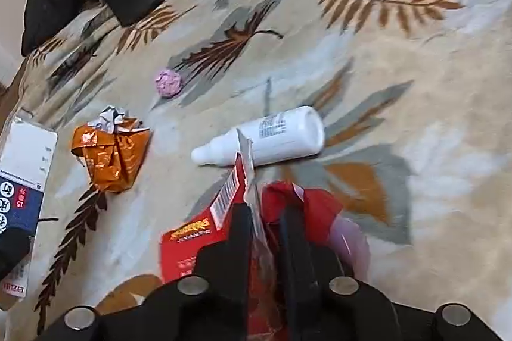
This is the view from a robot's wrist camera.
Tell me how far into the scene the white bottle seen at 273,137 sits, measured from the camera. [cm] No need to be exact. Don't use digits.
Twenty-two centimetres
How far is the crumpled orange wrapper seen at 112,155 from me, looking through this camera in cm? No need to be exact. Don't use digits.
Twenty-nine centimetres
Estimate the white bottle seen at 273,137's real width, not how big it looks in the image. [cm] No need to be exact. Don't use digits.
Three centimetres
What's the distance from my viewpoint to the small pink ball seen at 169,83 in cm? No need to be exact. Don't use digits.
Thirty-five centimetres
